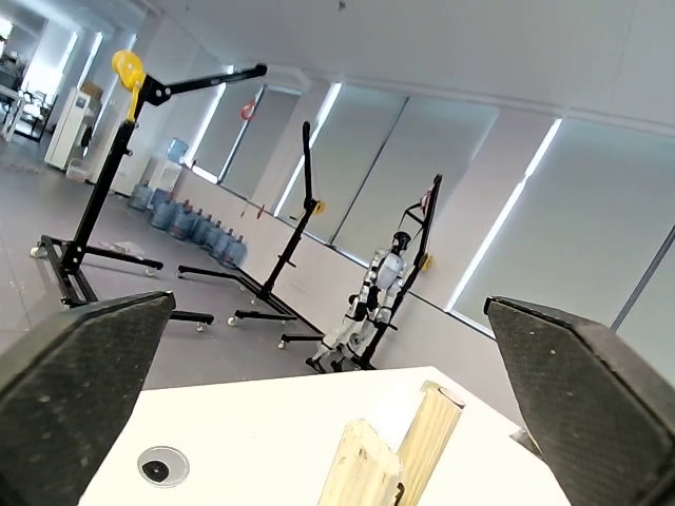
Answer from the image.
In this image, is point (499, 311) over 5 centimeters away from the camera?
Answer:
Yes
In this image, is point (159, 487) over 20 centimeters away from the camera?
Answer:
Yes
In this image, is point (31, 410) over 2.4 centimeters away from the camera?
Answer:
Yes
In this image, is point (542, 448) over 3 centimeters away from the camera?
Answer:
Yes
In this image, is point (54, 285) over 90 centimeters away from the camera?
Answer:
Yes
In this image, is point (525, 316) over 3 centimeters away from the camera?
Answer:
Yes
